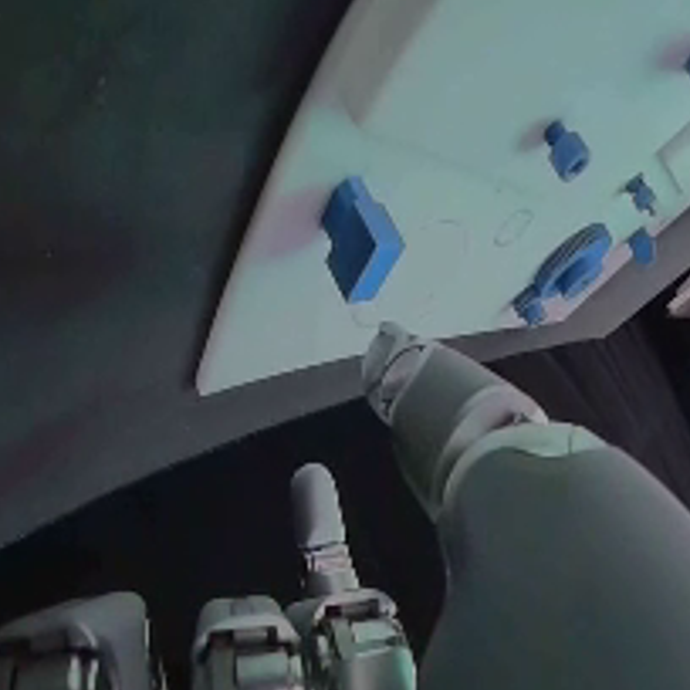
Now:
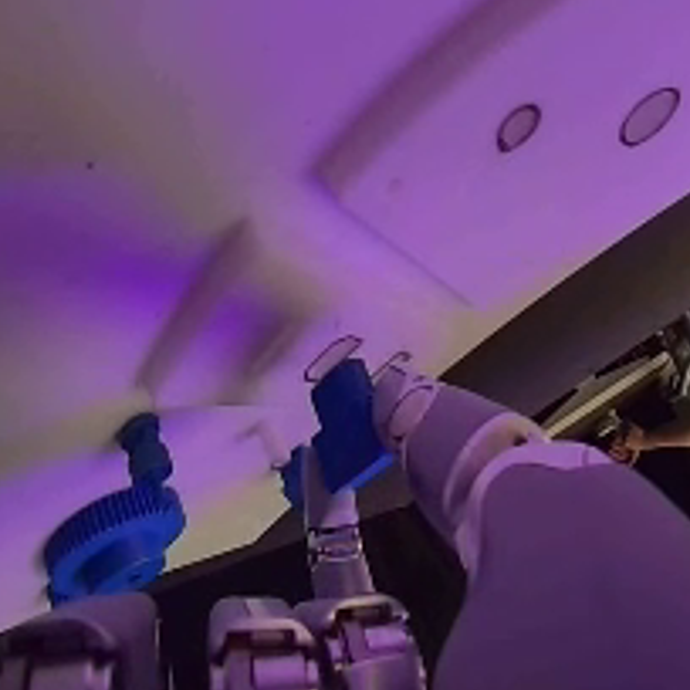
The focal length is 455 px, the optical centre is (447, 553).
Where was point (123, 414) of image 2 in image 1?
[639, 171]
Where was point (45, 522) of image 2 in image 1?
[569, 231]
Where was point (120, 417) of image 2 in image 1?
[637, 173]
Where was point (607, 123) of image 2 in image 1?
out of view
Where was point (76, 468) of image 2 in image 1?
[606, 197]
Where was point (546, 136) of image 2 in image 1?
out of view
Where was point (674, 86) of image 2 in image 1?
out of view
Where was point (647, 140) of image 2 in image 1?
out of view
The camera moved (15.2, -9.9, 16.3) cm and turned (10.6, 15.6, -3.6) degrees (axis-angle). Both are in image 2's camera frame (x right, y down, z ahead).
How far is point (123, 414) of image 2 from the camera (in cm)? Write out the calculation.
Match in image 1: (639, 171)
Lens distortion: too large to triangulate
Estimated depth ≈ 11.2 cm
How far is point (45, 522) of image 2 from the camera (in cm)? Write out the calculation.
Match in image 1: (569, 231)
Lens distortion: too large to triangulate
Estimated depth ≈ 12.3 cm
